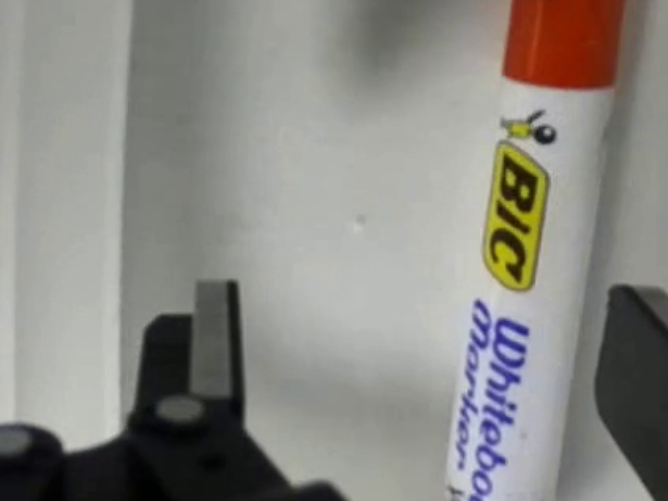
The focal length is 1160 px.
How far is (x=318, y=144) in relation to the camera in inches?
7.83

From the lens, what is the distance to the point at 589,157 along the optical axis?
18.6 cm

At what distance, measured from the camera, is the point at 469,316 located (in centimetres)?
19.7

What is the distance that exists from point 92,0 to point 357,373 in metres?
0.083

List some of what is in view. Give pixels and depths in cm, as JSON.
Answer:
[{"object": "bowl", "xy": [291, 152], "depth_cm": 19.9}, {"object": "marker", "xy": [536, 201], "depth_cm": 18.5}]

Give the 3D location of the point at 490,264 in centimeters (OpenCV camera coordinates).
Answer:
(2.5, 0.2, 19.1)

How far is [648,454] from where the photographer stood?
162 millimetres

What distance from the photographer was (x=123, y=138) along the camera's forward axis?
0.198 meters

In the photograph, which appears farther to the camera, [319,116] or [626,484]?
[626,484]

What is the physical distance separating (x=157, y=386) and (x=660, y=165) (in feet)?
0.342

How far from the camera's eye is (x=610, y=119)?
19.8 centimetres

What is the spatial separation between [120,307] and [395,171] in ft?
0.184

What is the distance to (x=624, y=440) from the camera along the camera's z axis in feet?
0.555

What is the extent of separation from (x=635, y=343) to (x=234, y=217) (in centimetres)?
7.3

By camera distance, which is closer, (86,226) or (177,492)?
(177,492)

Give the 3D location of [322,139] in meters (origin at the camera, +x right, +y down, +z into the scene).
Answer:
(-0.002, -0.019, 0.198)

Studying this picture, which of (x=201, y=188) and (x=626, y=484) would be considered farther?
(x=626, y=484)

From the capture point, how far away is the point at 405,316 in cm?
21.2
